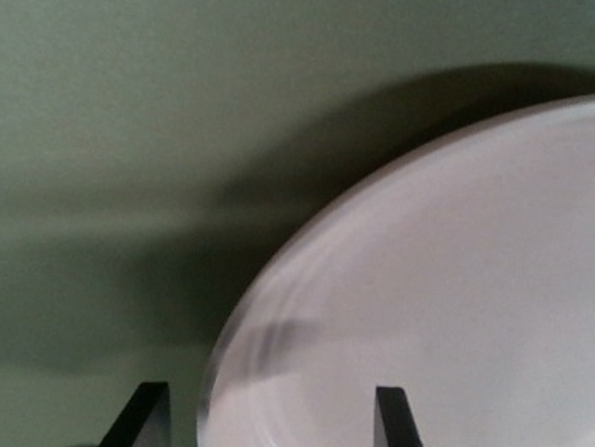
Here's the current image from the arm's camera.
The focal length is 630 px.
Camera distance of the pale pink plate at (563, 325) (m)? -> 0.177 meters.
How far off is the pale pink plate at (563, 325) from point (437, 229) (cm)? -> 5.5 centimeters.
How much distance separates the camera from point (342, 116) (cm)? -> 14.3 centimeters.
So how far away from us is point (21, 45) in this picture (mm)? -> 128 millimeters.
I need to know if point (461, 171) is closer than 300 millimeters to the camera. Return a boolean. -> True
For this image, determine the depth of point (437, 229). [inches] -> 6.1 inches.
